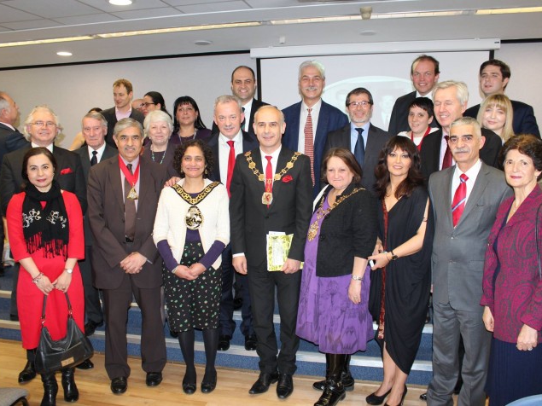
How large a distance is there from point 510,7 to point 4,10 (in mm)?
5318

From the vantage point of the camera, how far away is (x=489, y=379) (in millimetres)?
2298

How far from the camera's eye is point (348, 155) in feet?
8.98

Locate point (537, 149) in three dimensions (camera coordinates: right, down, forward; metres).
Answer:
(1.25, -0.25, 2.14)

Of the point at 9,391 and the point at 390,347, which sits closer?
the point at 9,391

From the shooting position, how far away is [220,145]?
3366 millimetres

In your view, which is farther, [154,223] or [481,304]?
[154,223]

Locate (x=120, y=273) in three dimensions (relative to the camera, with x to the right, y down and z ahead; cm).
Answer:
(-103, 48, 309)

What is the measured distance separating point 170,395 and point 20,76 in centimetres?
766

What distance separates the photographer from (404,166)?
2.64m

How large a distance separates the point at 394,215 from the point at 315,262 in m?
0.57

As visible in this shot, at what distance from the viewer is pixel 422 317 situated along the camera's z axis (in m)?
2.66

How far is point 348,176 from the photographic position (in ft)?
8.97

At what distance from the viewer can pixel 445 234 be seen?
2492 millimetres

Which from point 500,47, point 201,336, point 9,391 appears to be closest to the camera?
point 9,391

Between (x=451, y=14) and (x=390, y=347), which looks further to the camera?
(x=451, y=14)

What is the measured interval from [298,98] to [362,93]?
13.0 feet

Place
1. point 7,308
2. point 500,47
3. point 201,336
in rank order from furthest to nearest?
point 500,47 > point 7,308 > point 201,336

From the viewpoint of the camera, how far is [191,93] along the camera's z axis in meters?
7.62

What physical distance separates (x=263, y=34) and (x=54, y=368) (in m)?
4.72

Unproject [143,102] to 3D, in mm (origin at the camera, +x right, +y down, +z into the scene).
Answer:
(-1468, -1158, 5229)

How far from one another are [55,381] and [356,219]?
2254 millimetres

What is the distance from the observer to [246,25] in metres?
5.49
